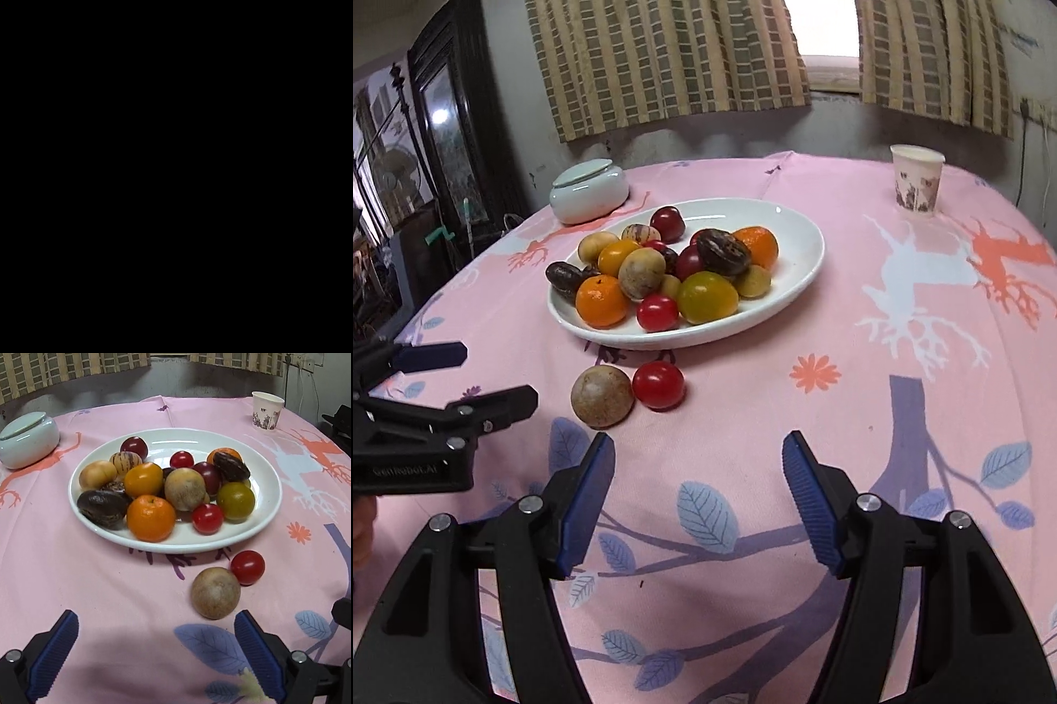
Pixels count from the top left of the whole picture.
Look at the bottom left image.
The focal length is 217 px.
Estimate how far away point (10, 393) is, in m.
0.613
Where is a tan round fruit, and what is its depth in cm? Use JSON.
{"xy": [215, 592], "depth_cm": 15.3}
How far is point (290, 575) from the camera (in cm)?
18.4
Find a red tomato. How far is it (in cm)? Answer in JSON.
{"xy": [248, 566], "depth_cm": 16.8}
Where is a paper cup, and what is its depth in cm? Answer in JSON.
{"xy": [267, 409], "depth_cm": 32.9}
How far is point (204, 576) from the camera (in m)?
0.162
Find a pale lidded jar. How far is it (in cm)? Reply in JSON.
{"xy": [27, 439], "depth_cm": 30.6}
